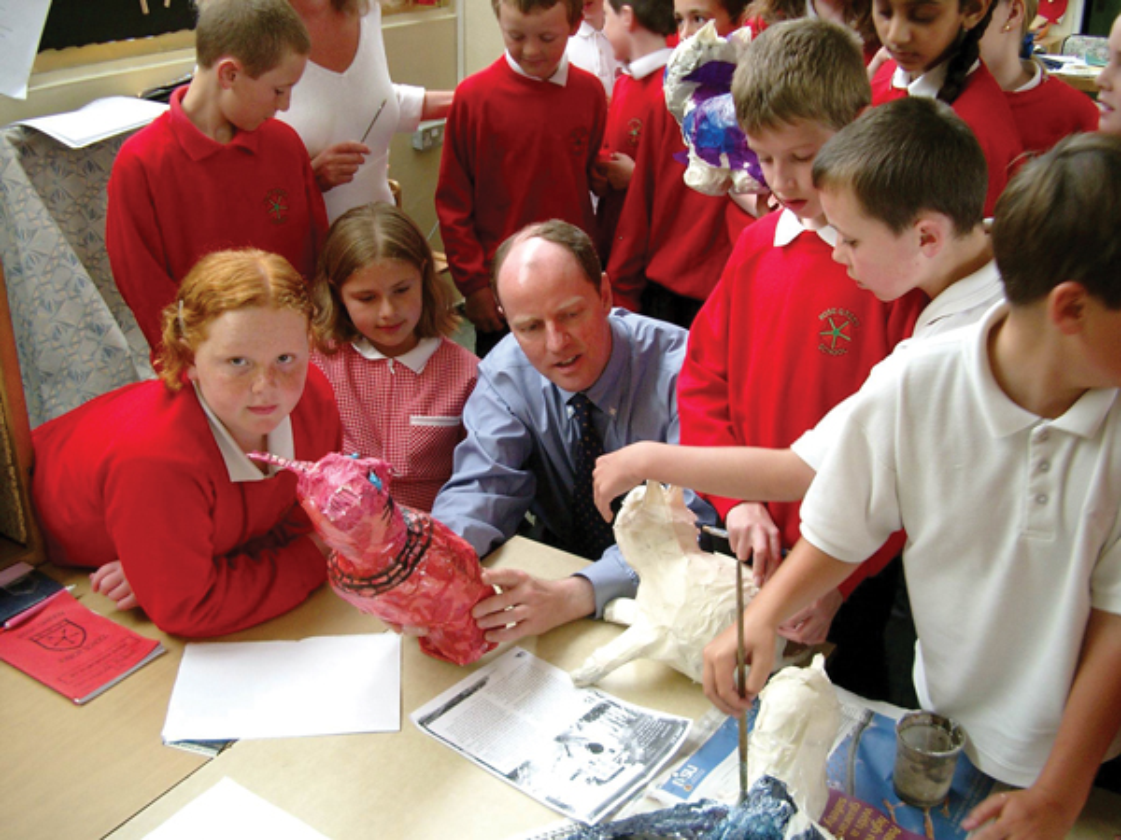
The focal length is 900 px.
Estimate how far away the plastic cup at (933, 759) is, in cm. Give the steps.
Endpoints: (926, 711), (926, 809)
True size ≈ 11.6 cm
Size in the image = 809 - 711 = 98 px
Depth = focal length · true size / size in the image = 900 · 11.6 / 98 = 106.5 cm
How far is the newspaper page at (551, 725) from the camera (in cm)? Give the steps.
Endpoints: (442, 693), (650, 781)
True size ≈ 29.8 cm
Size in the image = √((650 - 442)² + (781 - 693)²) = 226 px
Depth = focal length · true size / size in the image = 900 · 29.8 / 226 = 118.7 cm
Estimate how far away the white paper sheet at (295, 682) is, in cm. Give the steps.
Endpoints: (171, 694), (401, 680)
True size ≈ 32.6 cm
Size in the image = √((401 - 171)² + (694 - 680)²) = 230 px
Depth = focal length · true size / size in the image = 900 · 32.6 / 230 = 127.6 cm
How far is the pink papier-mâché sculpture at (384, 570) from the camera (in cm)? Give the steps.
Endpoints: (256, 451), (471, 663)
True size ≈ 39.9 cm
Size in the image = √((471 - 256)² + (663 - 451)²) = 302 px
Depth = focal length · true size / size in the image = 900 · 39.9 / 302 = 118.9 cm
